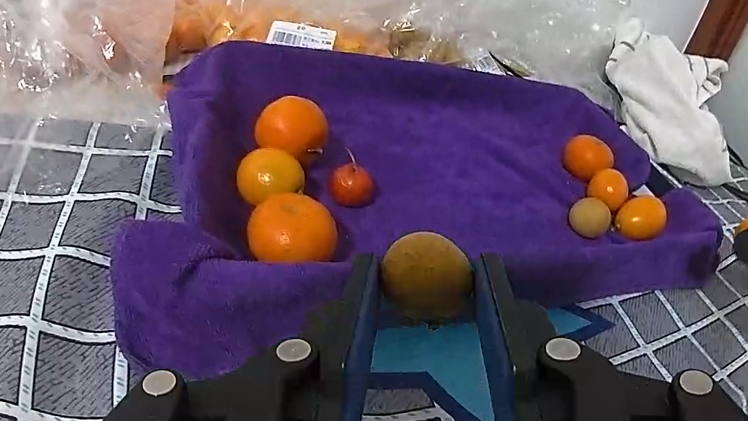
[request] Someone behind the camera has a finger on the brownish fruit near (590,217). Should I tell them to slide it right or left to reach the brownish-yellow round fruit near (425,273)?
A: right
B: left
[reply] B: left
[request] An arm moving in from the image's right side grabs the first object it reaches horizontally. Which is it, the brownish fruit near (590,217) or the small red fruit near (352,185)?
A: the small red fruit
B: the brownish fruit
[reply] B: the brownish fruit
